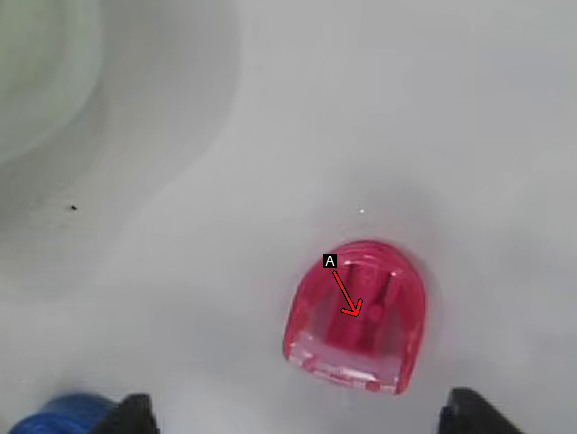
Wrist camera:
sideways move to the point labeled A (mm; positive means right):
18
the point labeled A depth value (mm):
185
